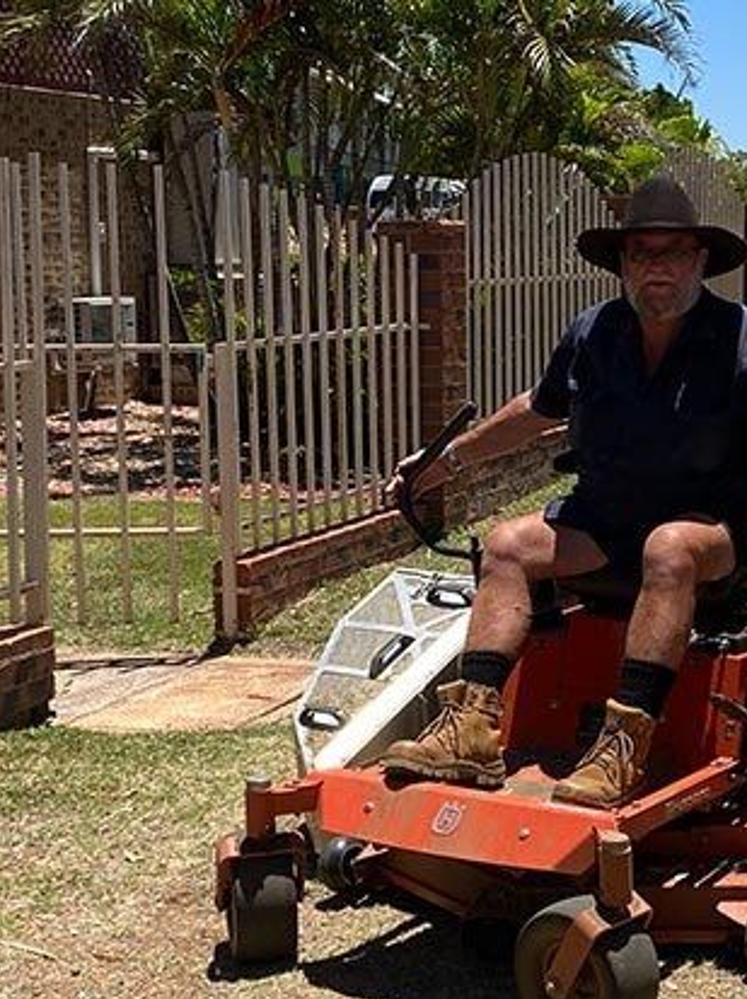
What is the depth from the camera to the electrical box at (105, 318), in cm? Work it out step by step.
Edge pixels: (72, 319), (137, 319)
True size across the line of sight: about 36.4 cm
Size in pixels = 137 - 72 = 65 px
Focal length: about 1950 px
Distance from the camera = focal length * true size / size in pixels = 1950 * 36.4 / 65 = 1092.0 cm
